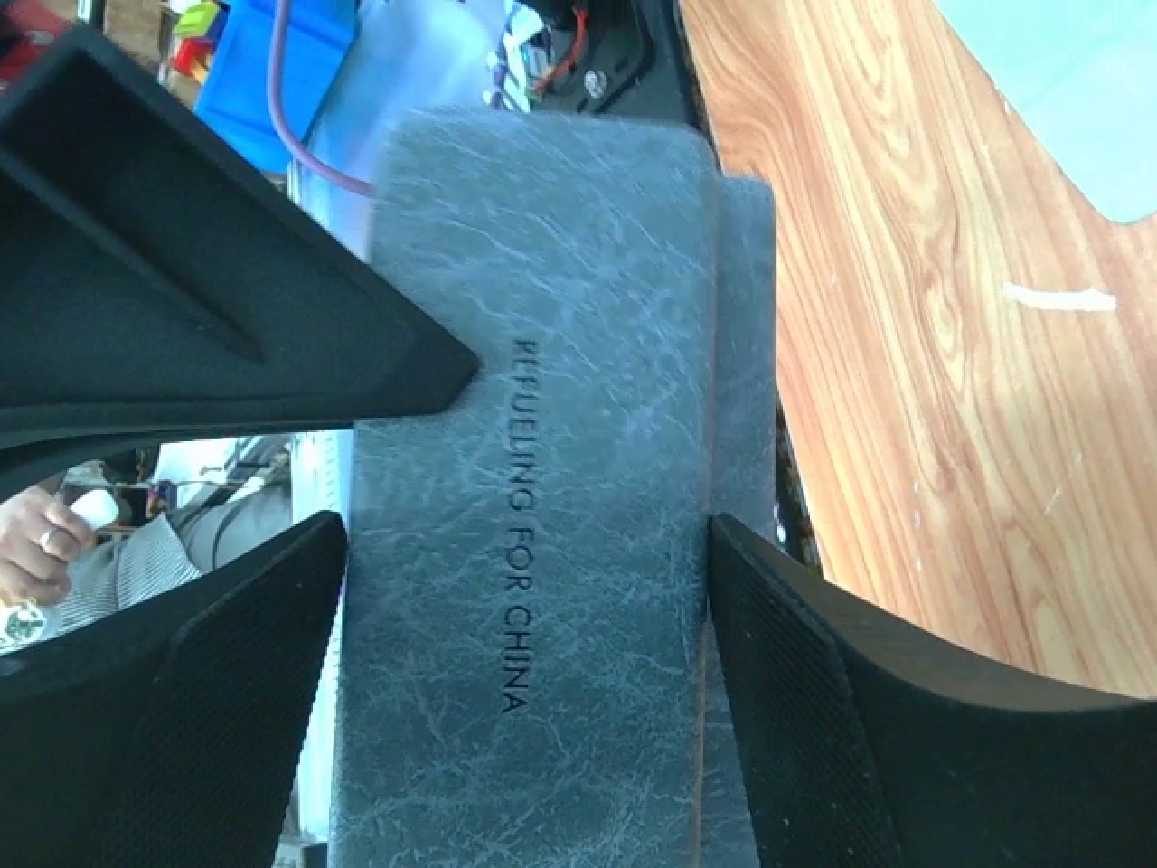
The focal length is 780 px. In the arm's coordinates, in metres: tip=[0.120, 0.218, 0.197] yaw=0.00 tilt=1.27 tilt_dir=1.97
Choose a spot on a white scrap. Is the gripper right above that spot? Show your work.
White scrap: at (1089, 299)
Going straight down, the gripper lands at: (522, 531)
Error right in the picture ≈ 0.047 m
Error up in the picture ≈ 0.079 m
Picture right, in the arm's axes = (cos(yaw), sin(yaw)) = (cos(0.00), sin(0.00)) = (1.000, 0.000)
Picture up, in the arm's axes = (-sin(yaw), cos(yaw)) = (0.000, 1.000)
Move = error right × picture right + error up × picture up = 0.047 × (1.000, 0.000) + 0.079 × (0.000, 1.000) = (0.047, 0.079) m
Goal = tip + move = (0.120, 0.218) + (0.047, 0.079) = (0.167, 0.297) m
Distance to move = √(0.047² + 0.079²) = 0.092 m
Lined up (within 0.02 m)? 0.092 ≥ 0.02, so no
